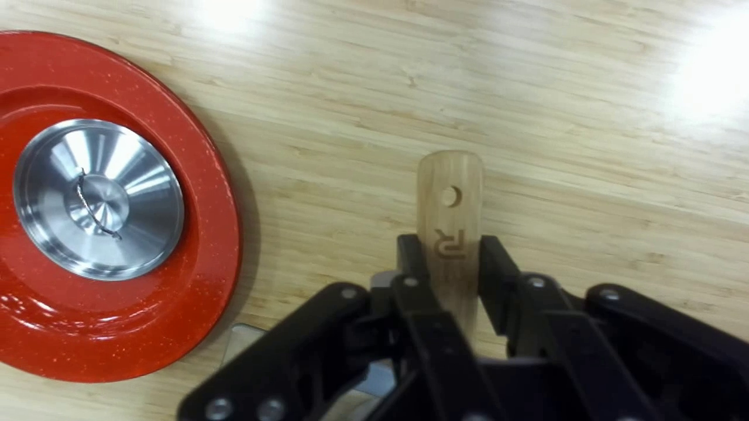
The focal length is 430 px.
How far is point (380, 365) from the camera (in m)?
0.30
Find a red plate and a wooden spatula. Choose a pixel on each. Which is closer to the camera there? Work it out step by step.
Red plate: pixel (92, 331), depth ≈ 33.5 cm
Wooden spatula: pixel (451, 168), depth ≈ 15.5 cm
Comparison: 15.5 < 33.5
Closer to the camera: wooden spatula
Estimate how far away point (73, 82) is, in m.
0.28
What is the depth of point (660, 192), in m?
0.32
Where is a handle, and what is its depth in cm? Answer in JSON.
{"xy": [79, 185], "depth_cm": 30.3}
